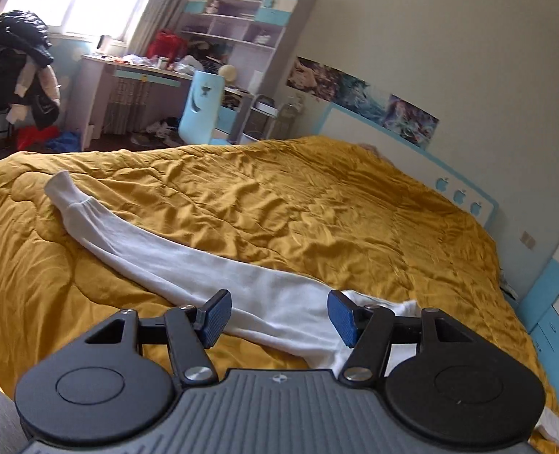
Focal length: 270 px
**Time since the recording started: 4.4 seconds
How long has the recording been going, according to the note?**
4.4 seconds

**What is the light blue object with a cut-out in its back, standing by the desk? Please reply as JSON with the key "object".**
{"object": "chair"}

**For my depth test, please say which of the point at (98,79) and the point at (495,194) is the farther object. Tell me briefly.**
The point at (495,194) is deeper.

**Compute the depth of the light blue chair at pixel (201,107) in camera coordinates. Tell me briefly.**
I'd say 118 centimetres.

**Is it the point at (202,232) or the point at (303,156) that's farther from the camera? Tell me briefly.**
the point at (303,156)

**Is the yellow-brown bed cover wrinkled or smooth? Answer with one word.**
Wrinkled

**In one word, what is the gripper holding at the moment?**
Nothing

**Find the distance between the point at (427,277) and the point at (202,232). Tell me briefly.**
About 70 centimetres.

